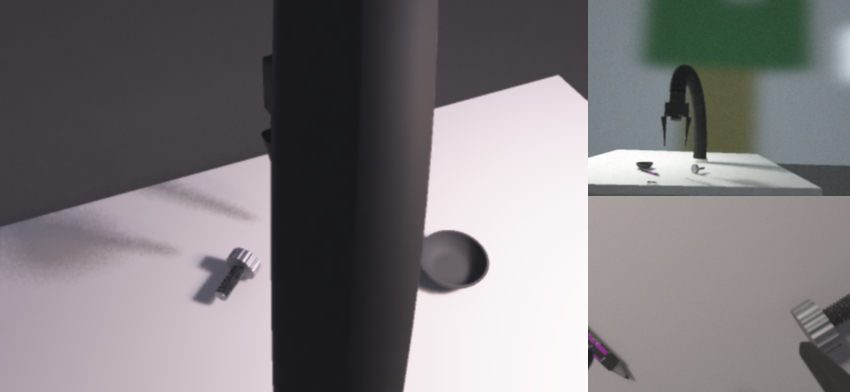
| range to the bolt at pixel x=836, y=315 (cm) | 22 |
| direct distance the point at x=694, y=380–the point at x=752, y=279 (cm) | 9 |
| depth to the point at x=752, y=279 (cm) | 23 |
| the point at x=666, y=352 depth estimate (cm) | 24 |
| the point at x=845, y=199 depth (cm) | 22 |
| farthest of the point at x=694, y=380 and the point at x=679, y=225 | point at x=694, y=380 |
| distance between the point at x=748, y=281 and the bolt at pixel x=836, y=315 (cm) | 6 |
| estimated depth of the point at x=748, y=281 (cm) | 23 |
